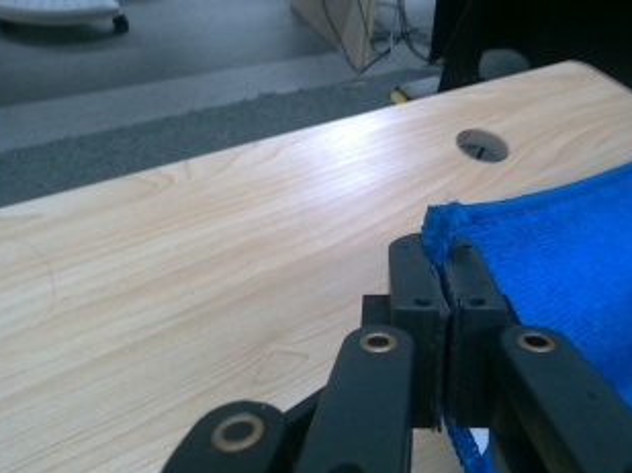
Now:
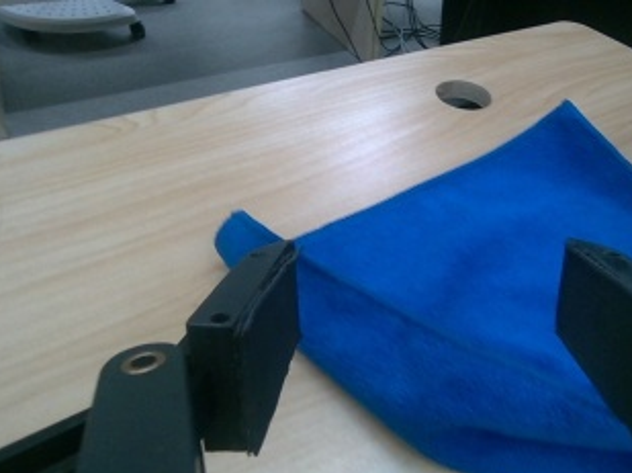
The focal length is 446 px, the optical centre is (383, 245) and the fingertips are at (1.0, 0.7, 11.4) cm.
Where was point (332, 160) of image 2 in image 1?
[367, 219]
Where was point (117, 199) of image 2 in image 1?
[164, 265]
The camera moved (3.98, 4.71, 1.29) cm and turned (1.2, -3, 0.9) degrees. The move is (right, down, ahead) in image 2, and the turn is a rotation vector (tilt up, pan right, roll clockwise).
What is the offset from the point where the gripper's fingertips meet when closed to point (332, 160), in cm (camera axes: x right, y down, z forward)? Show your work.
Same point in image 1: (367, 219)
Lens distortion: small
Without the rotation = (367, 219) rotated by (-1.2, 3, -0.9) degrees = (390, 228)
Parallax in y = 228 − 160 = 68 px
Pixels from centre = 228 − 245 = -17 px
Depth = (focal length × move down − pixels from centre × move ahead) / parallax = (446 × 4.71 − (-17) × 1.29) / 68 = (2100.66 − (-21.93)) / 68 = 2122.59 / 68 = 31.2 cm
Right of the camera = (x − centre x) × depth / focal length = (332 − 383) × 31.2 / 446 = -3.6 cm
Down from the camera = (y − centre y) × depth / focal length = (160 − 245) × 31.2 / 446 = -5.9 cm
From the fingertips = (right, down, depth) − fingertips = (-3.6, -5.9, 31.2) − (1.0, 0.7, 11.4) = (-4.6, -6.6, 19.8) cm
Would closing now pinch that exact spot? no
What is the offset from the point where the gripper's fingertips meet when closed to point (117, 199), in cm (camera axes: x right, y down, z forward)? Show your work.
Same point in image 1: (164, 265)
Lens distortion: small
Without the rotation = (164, 265) rotated by (-1.2, 3, -0.9) degrees = (192, 277)
Parallax in y = 277 − 199 = 78 px
Pixels from centre = 277 − 245 = 32 px
Depth = (focal length × move down − pixels from centre × move ahead) / parallax = (446 × 4.71 − 32 × 1.29) / 78 = (2100.66 − 41.28) / 78 = 2059.38 / 78 = 26.4 cm
Right of the camera ≈ -15.9 cm
Down from the camera ≈ -2.8 cm
From the fingertips = (right, down, depth) − fingertips = (-15.9, -2.8, 26.4) − (1.0, 0.7, 11.4) = (-16.9, -3.5, 15.0) cm
Would closing now pinch that exact spot? no
